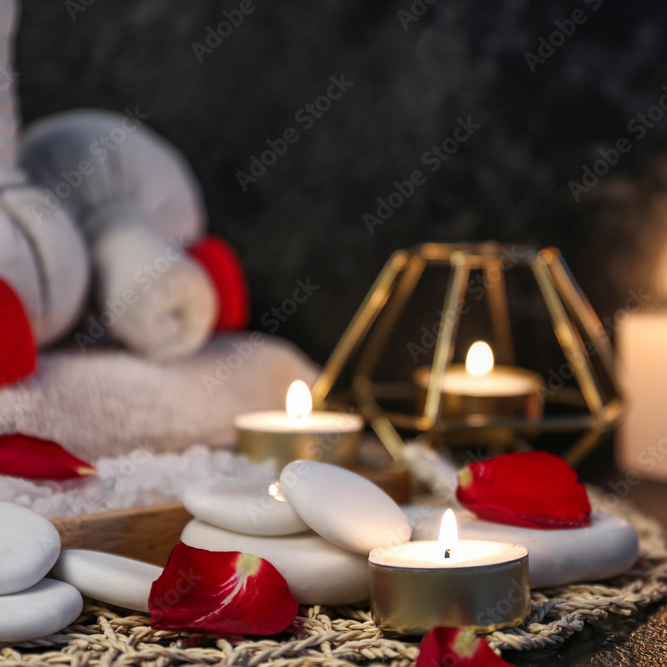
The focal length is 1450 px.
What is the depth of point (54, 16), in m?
0.52
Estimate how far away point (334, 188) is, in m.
0.55
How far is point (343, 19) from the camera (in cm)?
53.7
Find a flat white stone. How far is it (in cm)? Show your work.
Position in the image: (553, 546)
Endpoints: (415, 528), (635, 556)
Apparent size = √((635 − 415)² + (556 − 528)²) = 222 px
True size ≈ 5.5 cm
Depth = focal length × true size ÷ apparent size = 1450 × 5.5 ÷ 222 = 35.9 cm
